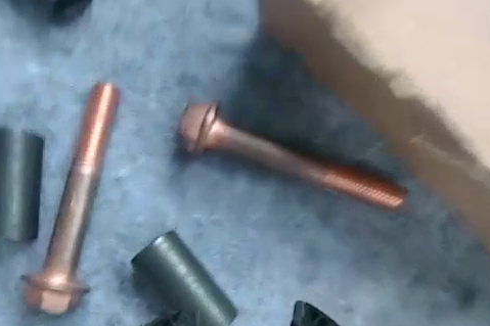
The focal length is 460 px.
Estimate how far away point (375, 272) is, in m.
0.153
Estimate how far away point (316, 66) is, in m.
0.140
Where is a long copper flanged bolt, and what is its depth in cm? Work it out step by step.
Position in the image: (71, 203)
Edge pixels: (44, 312), (112, 129)
Size in the image = √((112 - 44)² + (312 - 129)²) = 195 px
Actual size ≈ 6.1 cm
Depth = focal length × actual size / size in the image = 460 × 6.1 / 195 = 14.4 cm
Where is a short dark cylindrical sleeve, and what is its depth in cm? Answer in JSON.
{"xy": [183, 285], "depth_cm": 13.7}
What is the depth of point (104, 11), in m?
0.153
